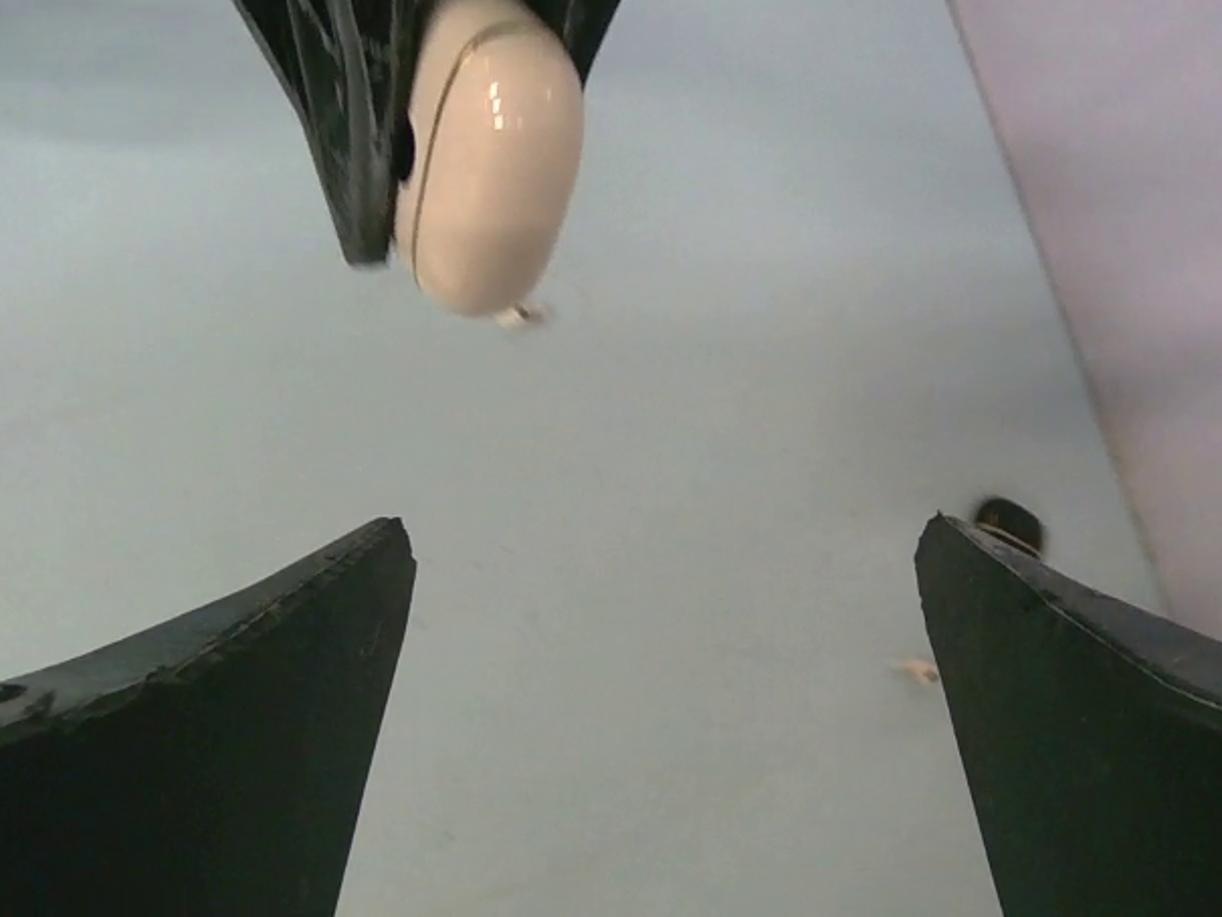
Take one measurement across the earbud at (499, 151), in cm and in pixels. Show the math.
Physical span ≈ 2.7 cm
Endpoints: (415, 140), (579, 162)
Span in pixels = √((579 − 415)² + (162 − 140)²) = 165 px
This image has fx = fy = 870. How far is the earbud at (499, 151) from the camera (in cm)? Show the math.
Depth = focal length × physical span ÷ span in pixels = 870 × 2.7 ÷ 165 = 14.2 cm
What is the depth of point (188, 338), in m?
0.424
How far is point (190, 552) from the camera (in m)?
0.395
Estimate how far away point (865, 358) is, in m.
0.590
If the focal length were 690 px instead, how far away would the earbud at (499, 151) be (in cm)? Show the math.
Depth = focal length × physical span ÷ span in pixels = 690 × 2.7 ÷ 165 = 11.3 cm
